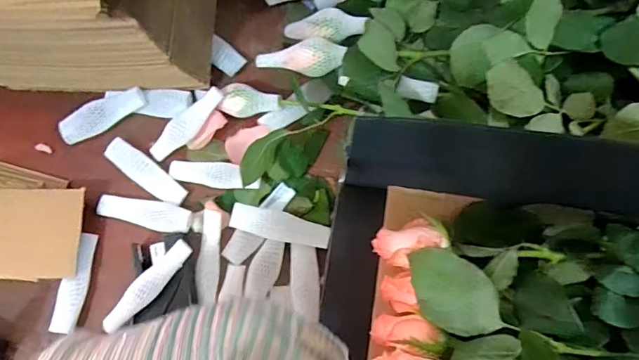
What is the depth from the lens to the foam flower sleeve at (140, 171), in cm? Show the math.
Opposite edges: (108, 144), (182, 202)
Physical size parallel to the image plane ≈ 9.0 cm
Size in the image = sqrt((182 - 108)^2 + (202 - 144)^2) = 94 px
Focal length ≈ 460 px
Distance = focal length * physical size / size in the image = 460 * 9.0 / 94 = 44.0 cm
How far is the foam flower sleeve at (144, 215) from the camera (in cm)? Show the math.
Opposite edges: (97, 201), (190, 225)
Physical size parallel to the image plane ≈ 8.9 cm
Size in the image = sqrt((190 - 97)^2 + (225 - 201)^2) = 96 px
Distance = focal length * physical size / size in the image = 460 * 8.9 / 96 = 42.6 cm
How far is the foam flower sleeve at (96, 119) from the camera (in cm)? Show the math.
Opposite edges: (60, 135), (143, 93)
Physical size parallel to the image plane ≈ 9.0 cm
Size in the image = sqrt((143 - 60)^2 + (135 - 93)^2) = 93 px
Distance = focal length * physical size / size in the image = 460 * 9.0 / 93 = 44.5 cm
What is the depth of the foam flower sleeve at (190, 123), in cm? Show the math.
Opposite edges: (151, 153), (223, 96)
Physical size parallel to the image plane ≈ 8.8 cm
Size in the image = sqrt((223 - 151)^2 + (153 - 96)^2) = 92 px
Distance = focal length * physical size / size in the image = 460 * 8.8 / 92 = 44.0 cm
